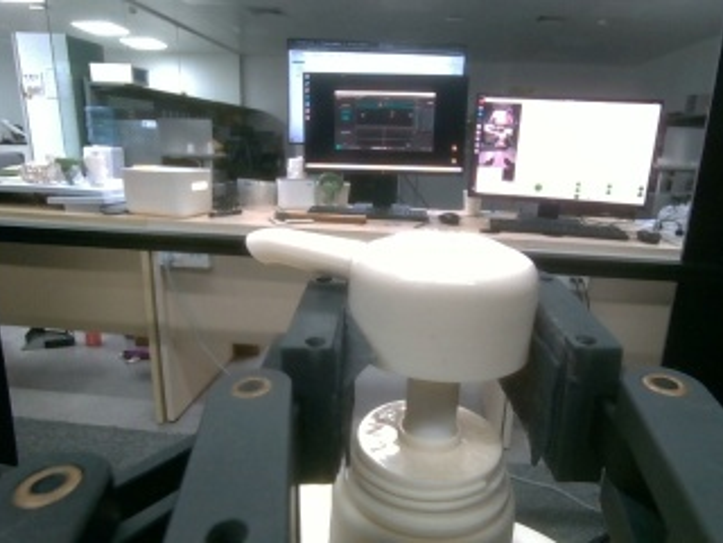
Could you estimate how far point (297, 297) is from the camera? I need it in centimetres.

Point (297, 297) sits about 160.0 cm away.

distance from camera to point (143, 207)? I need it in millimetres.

About 1576 mm from the camera.

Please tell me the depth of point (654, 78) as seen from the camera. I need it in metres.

Estimated at 3.659 m.

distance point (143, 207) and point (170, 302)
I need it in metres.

Somewhere around 0.317 m.

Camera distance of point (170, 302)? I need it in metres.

Close to 1.649 m.

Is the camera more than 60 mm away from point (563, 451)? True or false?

True.

